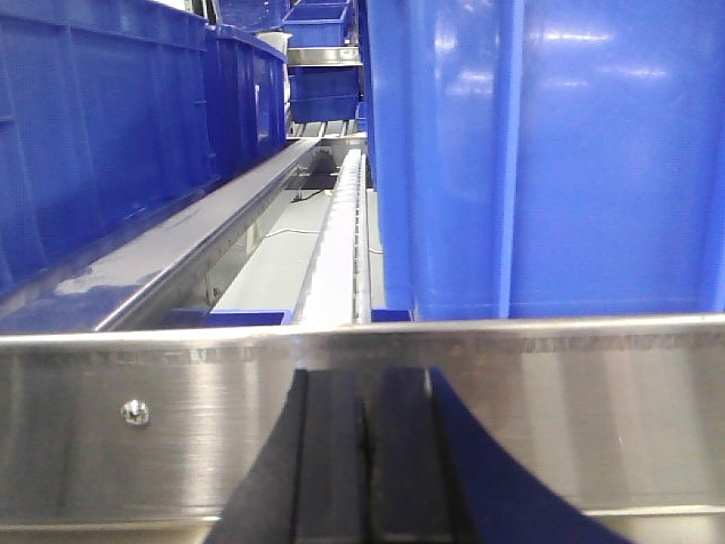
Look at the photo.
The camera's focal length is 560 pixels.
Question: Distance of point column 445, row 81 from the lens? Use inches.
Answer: 7.3 in

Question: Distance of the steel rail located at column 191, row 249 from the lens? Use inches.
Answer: 13.5 in

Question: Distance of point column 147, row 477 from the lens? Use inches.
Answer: 7.8 in

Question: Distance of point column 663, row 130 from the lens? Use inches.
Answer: 7.3 in

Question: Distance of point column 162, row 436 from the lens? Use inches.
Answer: 7.8 in

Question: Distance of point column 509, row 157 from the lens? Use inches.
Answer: 7.3 in

